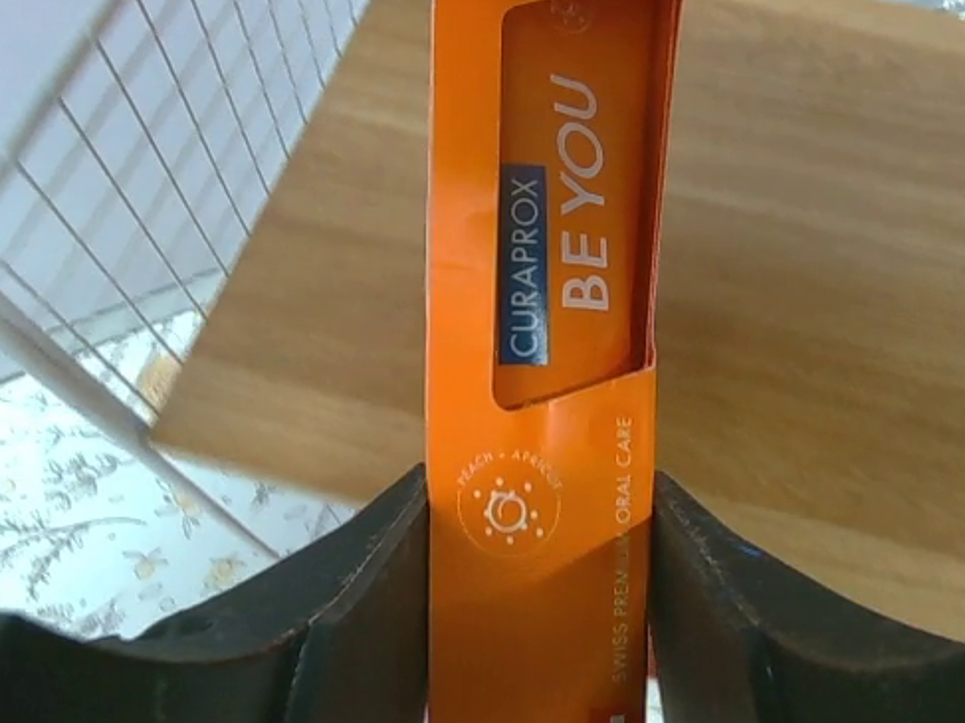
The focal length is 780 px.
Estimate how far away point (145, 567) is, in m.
0.39
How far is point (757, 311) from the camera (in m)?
0.18
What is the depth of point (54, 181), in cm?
36.7
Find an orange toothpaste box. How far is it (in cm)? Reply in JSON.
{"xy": [557, 0], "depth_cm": 12.1}
